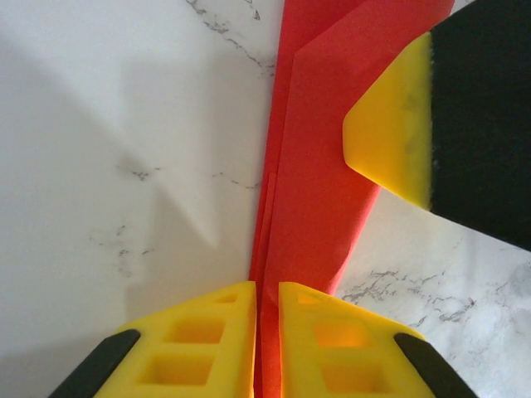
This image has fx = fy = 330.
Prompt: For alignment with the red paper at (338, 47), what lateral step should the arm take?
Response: Right 2.4 centimetres

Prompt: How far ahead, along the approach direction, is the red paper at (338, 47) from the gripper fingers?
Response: 5.6 centimetres

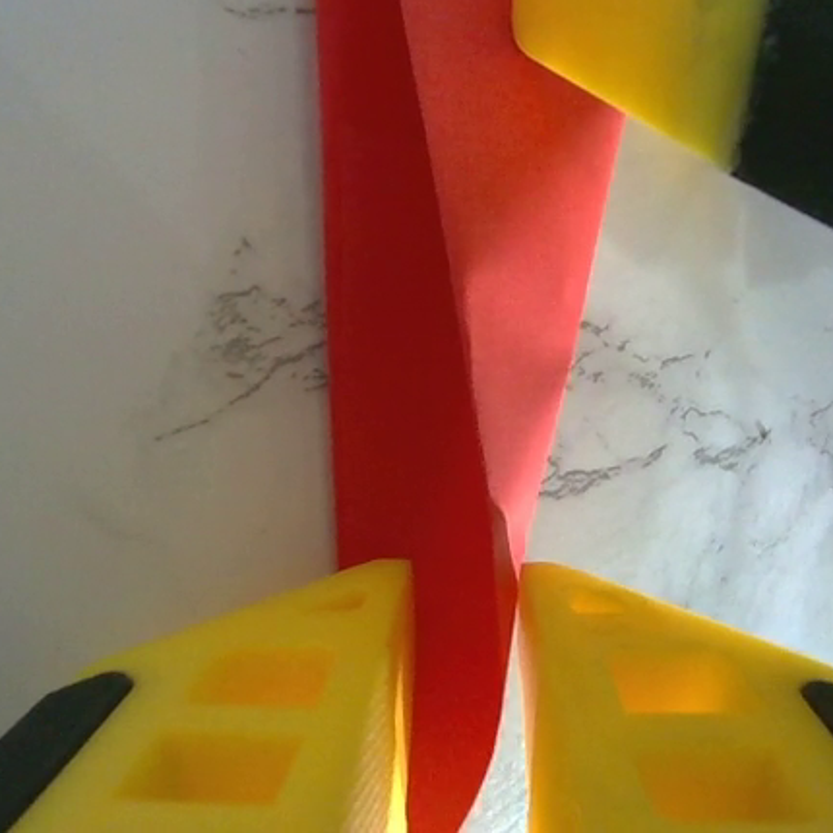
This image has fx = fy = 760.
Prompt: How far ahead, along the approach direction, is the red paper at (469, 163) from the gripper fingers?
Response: 3.0 centimetres

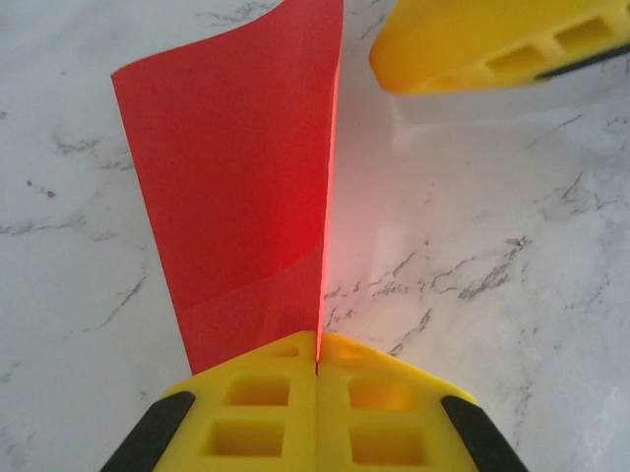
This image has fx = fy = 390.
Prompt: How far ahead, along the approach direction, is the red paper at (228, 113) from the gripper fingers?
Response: 7.2 centimetres

